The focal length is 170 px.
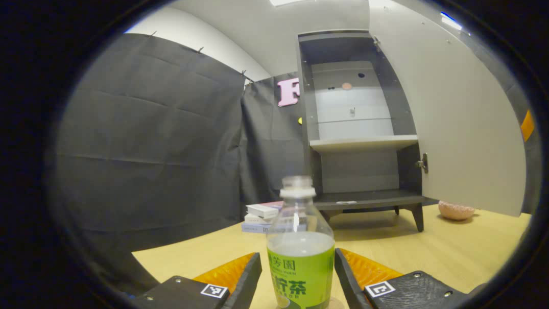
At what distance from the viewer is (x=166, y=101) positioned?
0.85 meters

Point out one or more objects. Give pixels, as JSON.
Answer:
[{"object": "bottle", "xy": [300, 257]}]

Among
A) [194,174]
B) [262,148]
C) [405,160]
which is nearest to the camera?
[405,160]

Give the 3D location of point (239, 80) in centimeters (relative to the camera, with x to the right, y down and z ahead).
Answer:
(-38.9, -90.1, 156.5)

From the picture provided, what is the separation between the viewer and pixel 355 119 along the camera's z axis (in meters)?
0.68

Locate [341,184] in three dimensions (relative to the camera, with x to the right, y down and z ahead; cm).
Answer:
(27.3, 13.6, 61.8)

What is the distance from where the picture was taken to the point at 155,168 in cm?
75.4

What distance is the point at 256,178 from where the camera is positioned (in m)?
1.20

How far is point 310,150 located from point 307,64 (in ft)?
1.85

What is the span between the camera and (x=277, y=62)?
261.3 centimetres

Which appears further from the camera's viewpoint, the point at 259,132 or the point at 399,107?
the point at 259,132

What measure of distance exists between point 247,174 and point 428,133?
1150 millimetres

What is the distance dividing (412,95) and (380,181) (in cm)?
40.2

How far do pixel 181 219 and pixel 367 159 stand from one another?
1.06 m

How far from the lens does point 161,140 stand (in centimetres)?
81.3

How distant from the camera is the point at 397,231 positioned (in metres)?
0.31

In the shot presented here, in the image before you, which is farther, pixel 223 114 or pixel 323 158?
pixel 223 114

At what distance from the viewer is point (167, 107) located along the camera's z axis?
2.823 feet
